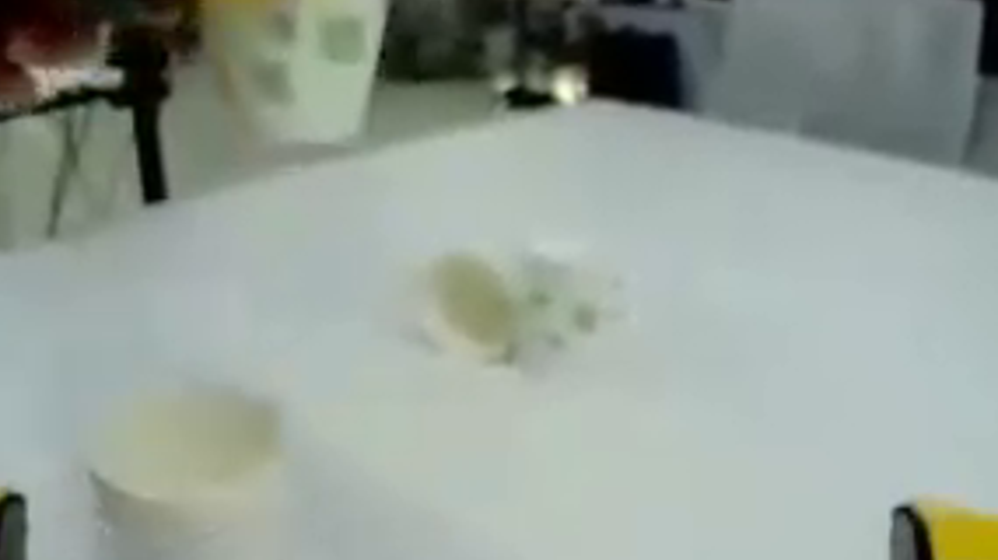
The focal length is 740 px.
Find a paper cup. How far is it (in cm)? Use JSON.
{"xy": [292, 50], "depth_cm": 22.8}
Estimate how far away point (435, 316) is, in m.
0.484
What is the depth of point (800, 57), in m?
1.104
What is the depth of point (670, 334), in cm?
50.6
